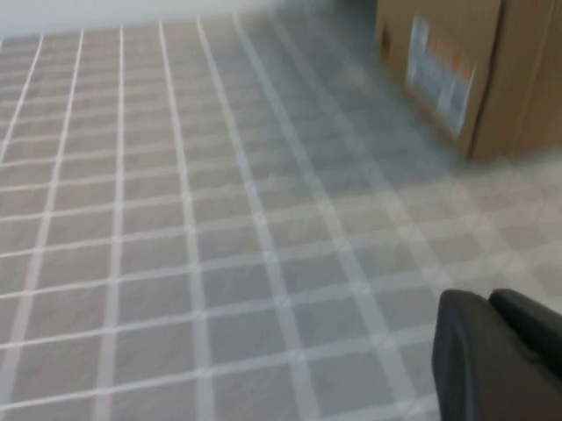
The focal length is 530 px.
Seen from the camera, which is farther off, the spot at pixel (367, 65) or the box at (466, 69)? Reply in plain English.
The spot at pixel (367, 65) is further.
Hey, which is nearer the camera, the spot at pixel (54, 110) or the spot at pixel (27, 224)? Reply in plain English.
Closer: the spot at pixel (27, 224)
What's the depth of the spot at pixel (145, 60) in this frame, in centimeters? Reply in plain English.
Its depth is about 59.9 cm.
